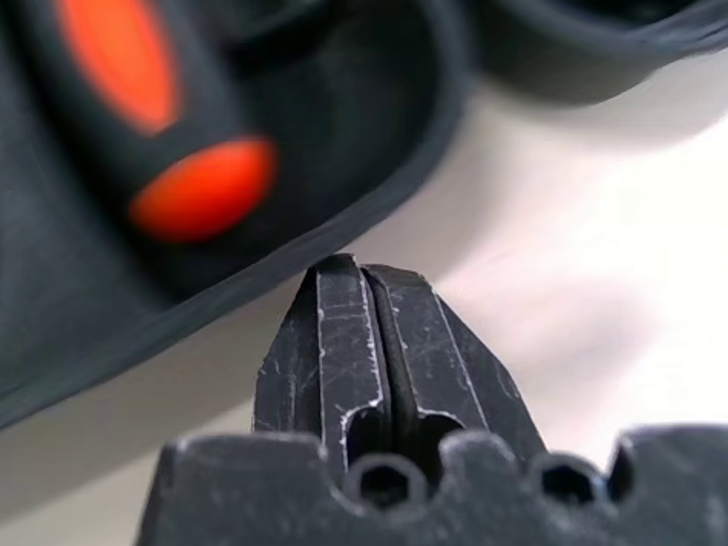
1. which one closer to camera, pixel [526, 293] or pixel [158, 312]?
pixel [158, 312]
2. How far from the camera would you say pixel [267, 20] is in inches?
around 4.4 in
3. Does pixel [595, 328] lie farther from the camera than pixel [155, 94]?
yes
4. Distance of pixel [291, 330] from the lens in inches?
around 3.2 in
5. Tell me the distance between the camera and pixel [3, 75]. In inches, please.
around 3.8 in
6. What's the spatial distance between pixel [158, 312] and pixel [155, 94] in inches?
around 1.4 in
7. Give me the direct distance from pixel [267, 20] to pixel [291, 330]. In inches, please.
around 2.5 in
8. What is the direct line distance between pixel [595, 328] and pixel [3, 75] in inches?
around 4.7 in
